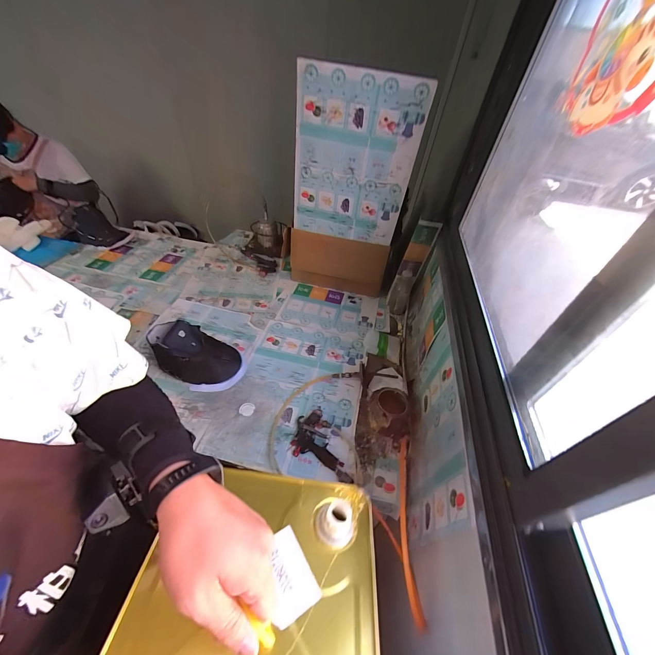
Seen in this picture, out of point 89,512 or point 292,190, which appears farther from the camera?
point 292,190

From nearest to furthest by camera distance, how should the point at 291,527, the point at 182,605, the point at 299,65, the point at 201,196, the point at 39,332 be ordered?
the point at 182,605 < the point at 39,332 < the point at 291,527 < the point at 299,65 < the point at 201,196

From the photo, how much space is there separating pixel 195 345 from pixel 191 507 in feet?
2.319

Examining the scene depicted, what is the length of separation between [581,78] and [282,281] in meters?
1.082

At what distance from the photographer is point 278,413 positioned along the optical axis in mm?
850

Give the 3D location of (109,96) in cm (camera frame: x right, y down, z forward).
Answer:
(-82.7, -88.0, 109.2)

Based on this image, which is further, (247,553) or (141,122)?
(141,122)

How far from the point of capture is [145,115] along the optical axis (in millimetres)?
1101

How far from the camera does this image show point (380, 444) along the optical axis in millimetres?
804

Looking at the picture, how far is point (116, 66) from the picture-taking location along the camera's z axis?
97.4 centimetres

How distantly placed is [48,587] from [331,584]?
0.879ft

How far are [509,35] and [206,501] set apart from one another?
3.894 feet

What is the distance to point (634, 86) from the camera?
0.334 m

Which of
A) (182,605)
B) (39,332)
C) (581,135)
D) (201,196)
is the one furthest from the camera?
(201,196)

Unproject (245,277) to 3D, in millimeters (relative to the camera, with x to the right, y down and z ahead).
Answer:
(-379, -232, 1326)

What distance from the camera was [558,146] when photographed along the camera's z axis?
1.502ft

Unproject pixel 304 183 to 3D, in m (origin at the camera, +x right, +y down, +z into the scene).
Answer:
(-0.085, -0.523, 1.044)

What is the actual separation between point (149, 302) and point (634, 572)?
169.7 cm

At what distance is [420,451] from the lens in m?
0.734

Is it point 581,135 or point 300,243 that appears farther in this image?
point 300,243

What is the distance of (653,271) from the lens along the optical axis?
28.0 cm

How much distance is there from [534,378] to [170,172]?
1.559 metres

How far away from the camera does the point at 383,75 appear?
32.59 inches
